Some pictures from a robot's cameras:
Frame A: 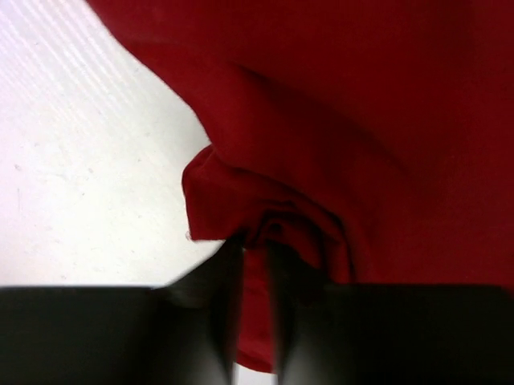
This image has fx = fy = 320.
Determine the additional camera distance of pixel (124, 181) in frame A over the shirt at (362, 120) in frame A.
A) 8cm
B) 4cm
B)

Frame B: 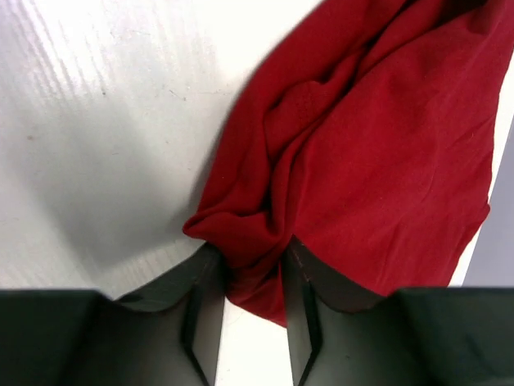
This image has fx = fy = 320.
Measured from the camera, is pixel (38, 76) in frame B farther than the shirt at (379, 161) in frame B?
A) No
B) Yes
A)

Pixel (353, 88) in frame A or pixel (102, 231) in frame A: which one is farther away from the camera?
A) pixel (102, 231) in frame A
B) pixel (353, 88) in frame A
A)

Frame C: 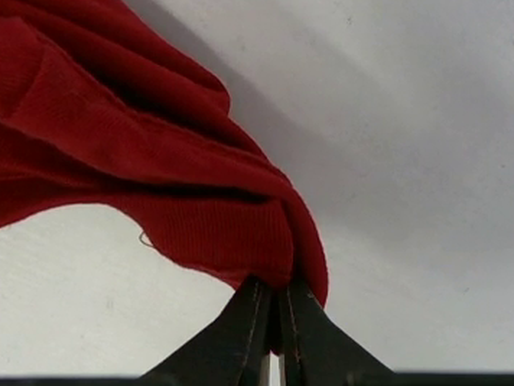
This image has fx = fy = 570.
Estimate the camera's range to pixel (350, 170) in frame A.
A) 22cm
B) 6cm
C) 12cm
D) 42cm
C)

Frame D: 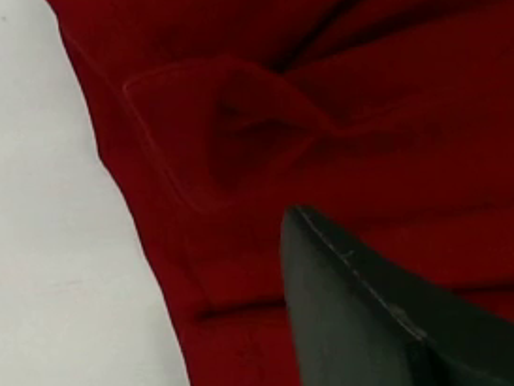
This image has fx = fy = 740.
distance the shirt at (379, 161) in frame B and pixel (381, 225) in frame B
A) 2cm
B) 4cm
B)

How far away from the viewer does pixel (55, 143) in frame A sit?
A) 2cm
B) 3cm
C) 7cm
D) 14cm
D)

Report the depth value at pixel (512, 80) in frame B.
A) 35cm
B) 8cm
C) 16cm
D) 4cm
A)

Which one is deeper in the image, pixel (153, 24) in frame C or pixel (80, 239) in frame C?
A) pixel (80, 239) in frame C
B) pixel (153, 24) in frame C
A)

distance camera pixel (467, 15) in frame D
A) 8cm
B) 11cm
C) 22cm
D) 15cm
C)

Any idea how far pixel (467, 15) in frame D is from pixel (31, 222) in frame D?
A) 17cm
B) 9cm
A)

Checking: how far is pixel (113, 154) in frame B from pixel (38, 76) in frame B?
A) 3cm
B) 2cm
A)

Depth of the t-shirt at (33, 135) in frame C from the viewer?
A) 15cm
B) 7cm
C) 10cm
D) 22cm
A)

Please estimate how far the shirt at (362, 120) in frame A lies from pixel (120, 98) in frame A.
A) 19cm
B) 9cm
B)

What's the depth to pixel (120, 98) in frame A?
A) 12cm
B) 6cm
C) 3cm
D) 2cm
A)

